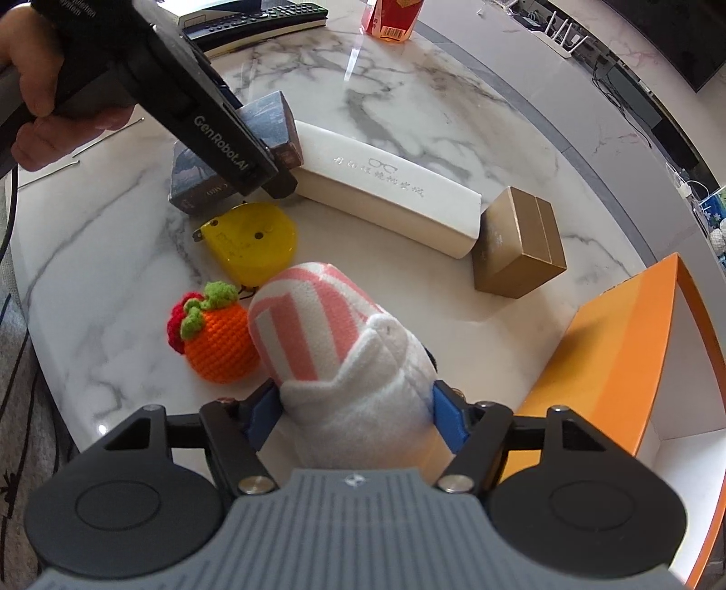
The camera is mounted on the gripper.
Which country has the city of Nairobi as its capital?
Nairobi is the capital of Kenya.
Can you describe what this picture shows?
A gripper's black jaws are around a soft plush item on a marble-patterned table, with small boxes, other little objects and a second hand-held gripper nearby.
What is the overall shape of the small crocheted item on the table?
Round, like a ball
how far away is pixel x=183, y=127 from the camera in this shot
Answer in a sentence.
Pixel x=183, y=127 sits about 100 mm away.
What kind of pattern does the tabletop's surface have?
Grey marble-like veins
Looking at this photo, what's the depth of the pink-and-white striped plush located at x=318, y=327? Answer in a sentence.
Its depth is about 111 mm.
